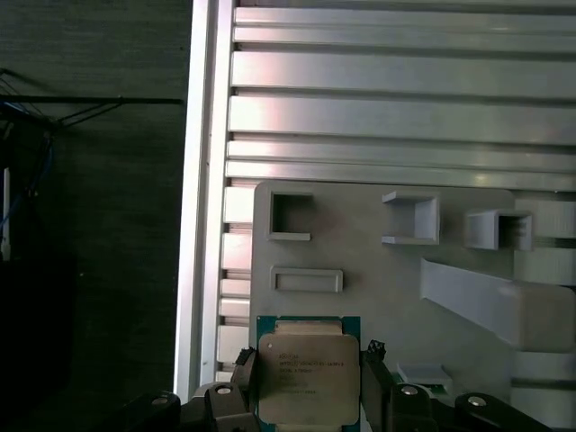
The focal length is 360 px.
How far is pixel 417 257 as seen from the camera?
29.5 cm

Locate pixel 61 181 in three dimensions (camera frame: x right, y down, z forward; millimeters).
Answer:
(-746, -131, 1170)

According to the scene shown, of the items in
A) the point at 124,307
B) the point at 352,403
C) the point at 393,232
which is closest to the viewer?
the point at 352,403

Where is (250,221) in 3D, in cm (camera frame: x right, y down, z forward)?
(-3.1, 0.1, 30.7)

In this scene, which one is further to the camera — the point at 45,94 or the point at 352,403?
the point at 45,94

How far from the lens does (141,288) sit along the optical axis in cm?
114.4

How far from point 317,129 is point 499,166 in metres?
0.16

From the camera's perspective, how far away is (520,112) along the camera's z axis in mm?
300

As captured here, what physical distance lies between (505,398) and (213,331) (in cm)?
25.0

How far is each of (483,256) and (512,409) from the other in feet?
0.71

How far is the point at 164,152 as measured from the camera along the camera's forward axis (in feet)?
3.78

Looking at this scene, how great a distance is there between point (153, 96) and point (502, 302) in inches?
47.92

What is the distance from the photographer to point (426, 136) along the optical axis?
30.3 centimetres

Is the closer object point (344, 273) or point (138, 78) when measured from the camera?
point (344, 273)

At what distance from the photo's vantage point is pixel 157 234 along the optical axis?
1147 millimetres

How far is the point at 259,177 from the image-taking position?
309 mm

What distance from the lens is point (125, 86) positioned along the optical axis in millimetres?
1170

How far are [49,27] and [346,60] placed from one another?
1333 mm

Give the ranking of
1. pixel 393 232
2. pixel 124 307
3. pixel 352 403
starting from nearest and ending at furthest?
pixel 352 403 → pixel 393 232 → pixel 124 307

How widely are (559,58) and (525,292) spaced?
254 millimetres

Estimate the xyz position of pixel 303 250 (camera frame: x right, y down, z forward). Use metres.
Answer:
(0.014, 0.025, 0.298)

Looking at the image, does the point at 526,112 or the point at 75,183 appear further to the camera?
the point at 75,183

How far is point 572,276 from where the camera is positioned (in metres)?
0.30
